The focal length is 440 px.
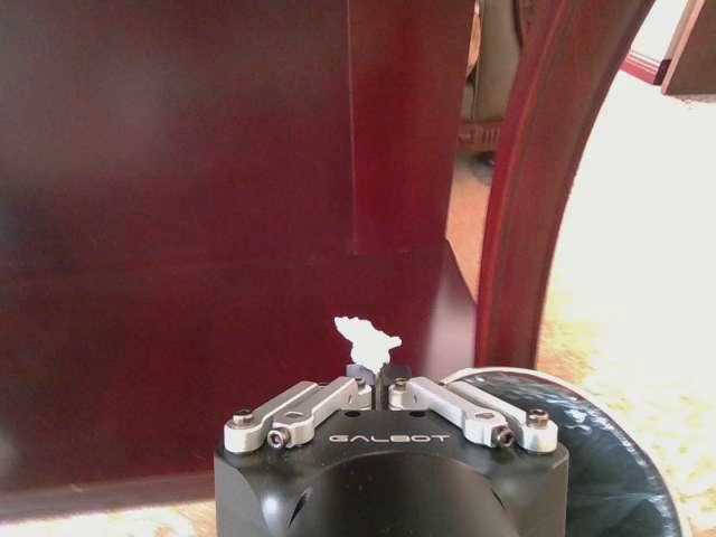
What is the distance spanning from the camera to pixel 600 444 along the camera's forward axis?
408 mm

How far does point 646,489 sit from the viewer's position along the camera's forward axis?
1.227ft

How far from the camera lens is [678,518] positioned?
347 millimetres
